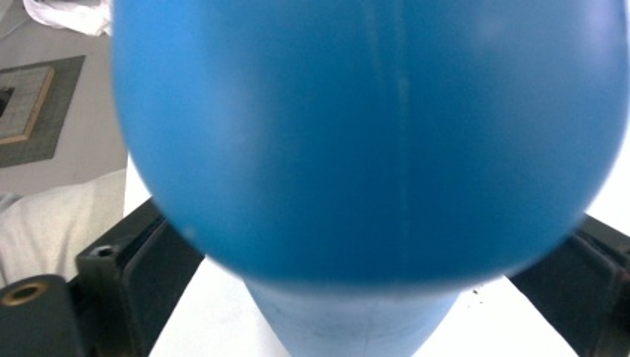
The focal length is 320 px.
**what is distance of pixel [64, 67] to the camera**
139.7 cm

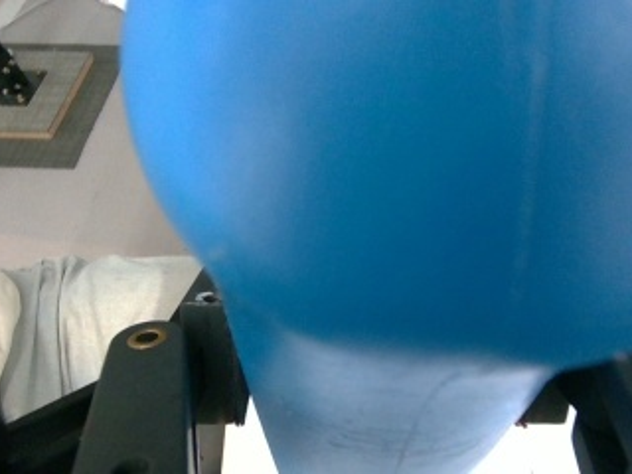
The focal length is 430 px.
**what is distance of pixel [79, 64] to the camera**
150.3 cm

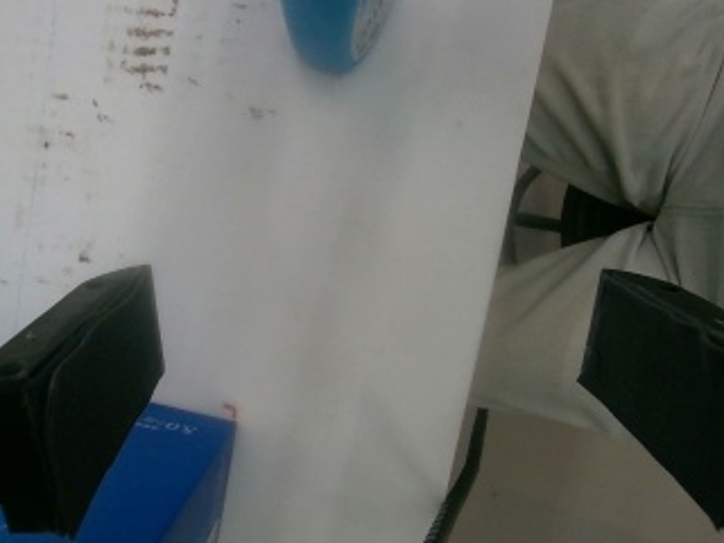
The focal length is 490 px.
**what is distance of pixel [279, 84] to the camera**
29.9 cm

